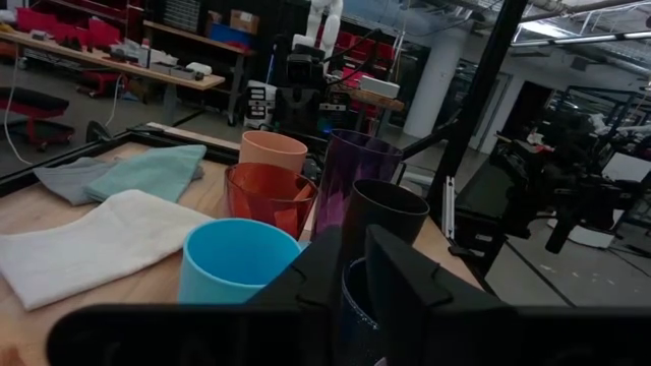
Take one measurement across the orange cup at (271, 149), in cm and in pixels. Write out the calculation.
Actual size ~ 7.4 cm
Opposite edges: (241, 144), (305, 156)
Size in pixels = sqrt((305 - 241)**2 + (156 - 144)**2) = 65 px
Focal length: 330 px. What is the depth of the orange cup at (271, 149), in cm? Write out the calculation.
Distance from the camera = focal length * actual size / size in pixels = 330 * 7.4 / 65 = 37.6 cm
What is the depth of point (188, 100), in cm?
473.1
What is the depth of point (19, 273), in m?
0.326
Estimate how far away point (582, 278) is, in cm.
309.5
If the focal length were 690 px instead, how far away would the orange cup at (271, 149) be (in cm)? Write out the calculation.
Distance from the camera = focal length * actual size / size in pixels = 690 * 7.4 / 65 = 78.6 cm
